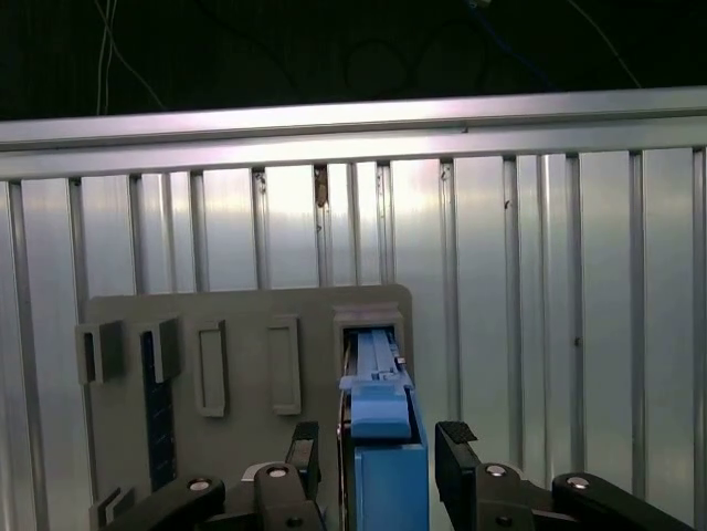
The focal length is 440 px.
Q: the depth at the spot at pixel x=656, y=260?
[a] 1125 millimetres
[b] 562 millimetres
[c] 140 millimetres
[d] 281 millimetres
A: [d]
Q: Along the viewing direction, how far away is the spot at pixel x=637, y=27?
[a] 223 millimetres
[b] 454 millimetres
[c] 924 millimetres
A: [c]
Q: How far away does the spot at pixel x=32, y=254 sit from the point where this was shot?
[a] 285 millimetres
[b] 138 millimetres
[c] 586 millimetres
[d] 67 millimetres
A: [a]
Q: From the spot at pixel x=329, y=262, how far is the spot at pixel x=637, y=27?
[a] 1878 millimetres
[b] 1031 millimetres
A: [b]
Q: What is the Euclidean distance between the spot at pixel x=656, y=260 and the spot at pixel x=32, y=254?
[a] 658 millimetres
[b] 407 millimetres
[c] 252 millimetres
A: [b]
